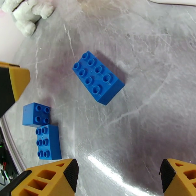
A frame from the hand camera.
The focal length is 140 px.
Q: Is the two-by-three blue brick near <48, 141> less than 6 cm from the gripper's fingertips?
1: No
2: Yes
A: 1
